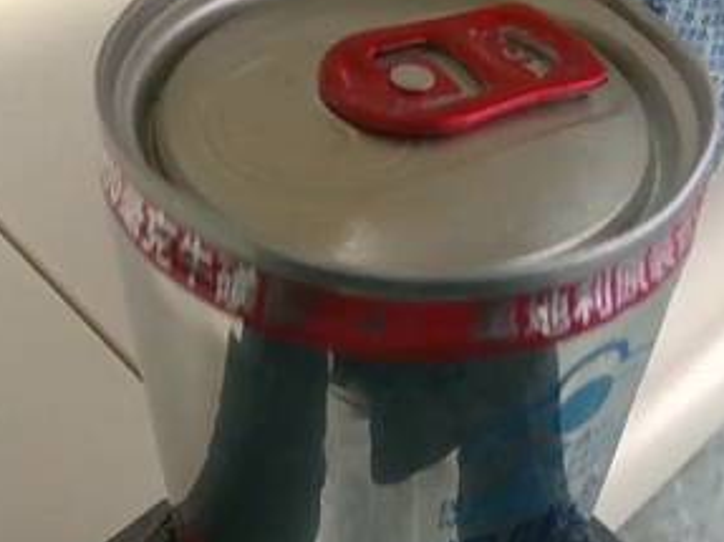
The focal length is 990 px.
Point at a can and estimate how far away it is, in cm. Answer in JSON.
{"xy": [407, 162], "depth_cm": 7.8}
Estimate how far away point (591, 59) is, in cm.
8.7
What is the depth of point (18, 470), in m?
0.207
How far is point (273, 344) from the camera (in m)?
0.074
